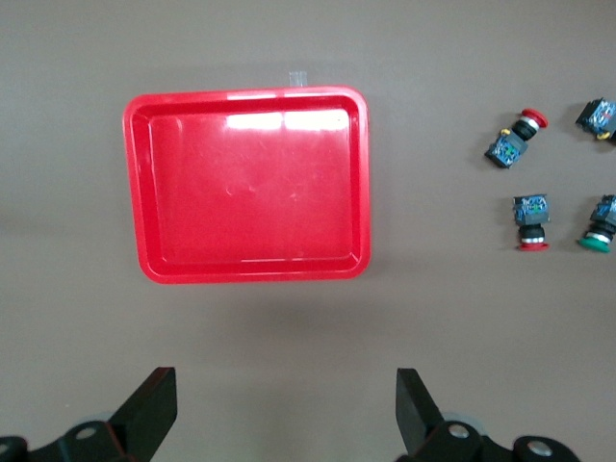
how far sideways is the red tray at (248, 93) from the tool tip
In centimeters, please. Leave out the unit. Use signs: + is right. -7.3
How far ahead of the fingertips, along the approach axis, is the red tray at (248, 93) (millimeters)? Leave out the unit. 350
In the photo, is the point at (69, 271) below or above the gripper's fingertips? above
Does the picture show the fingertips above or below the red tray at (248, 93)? below
